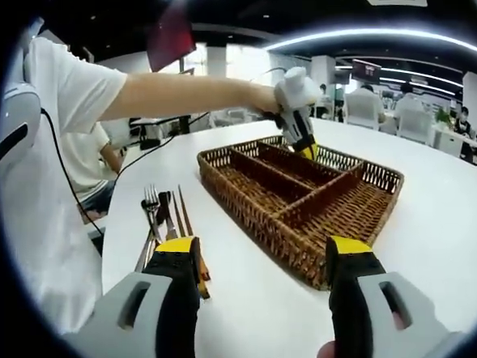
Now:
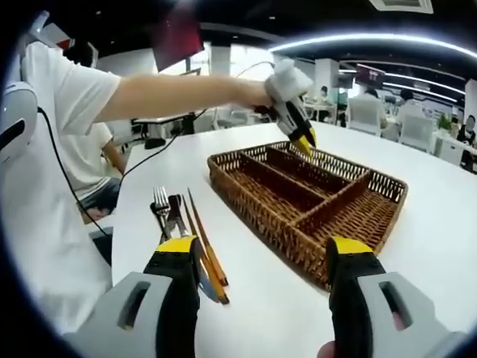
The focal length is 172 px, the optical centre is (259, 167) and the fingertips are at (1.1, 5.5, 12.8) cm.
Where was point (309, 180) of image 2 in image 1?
[301, 173]
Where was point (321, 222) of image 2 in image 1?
[309, 214]
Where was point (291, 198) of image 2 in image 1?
[280, 191]
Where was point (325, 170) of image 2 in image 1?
[318, 163]
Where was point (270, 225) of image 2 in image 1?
[253, 218]
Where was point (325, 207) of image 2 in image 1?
[312, 199]
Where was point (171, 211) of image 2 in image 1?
[161, 207]
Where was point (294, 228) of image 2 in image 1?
[276, 219]
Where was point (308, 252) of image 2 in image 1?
[292, 245]
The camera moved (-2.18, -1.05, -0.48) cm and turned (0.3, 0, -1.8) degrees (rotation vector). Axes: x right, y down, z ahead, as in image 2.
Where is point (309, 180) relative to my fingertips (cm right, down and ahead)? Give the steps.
In image 1: (301, 173)
Lens distortion: small
Corrected for the turn = (301, 173) rotated by (-0.3, 0, 1.8) degrees = (301, 175)
Parallax in x = 301 - 309 = -8 px, too small to triangulate
Depth ≈ 35.7 cm
Right of the camera ≈ 10.8 cm
Down from the camera ≈ 2.7 cm
From the fingertips = (right, down, depth) - fingertips = (10.8, 2.7, 35.7) - (1.1, 5.5, 12.8) = (9.7, -2.8, 22.9) cm
If I closed now, would that point be between the fingertips? no
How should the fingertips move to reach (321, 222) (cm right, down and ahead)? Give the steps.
In image 1: (309, 214)
Lens distortion: too large to triangulate
Depth ≈ 22.9 cm
Right of the camera ≈ 9.0 cm
Down from the camera ≈ 7.9 cm
From the fingertips = (right, down, depth) - fingertips = (9.0, 7.9, 22.9) - (1.1, 5.5, 12.8) = (7.9, 2.4, 10.1) cm
If I closed now, would that point be between the fingertips? no
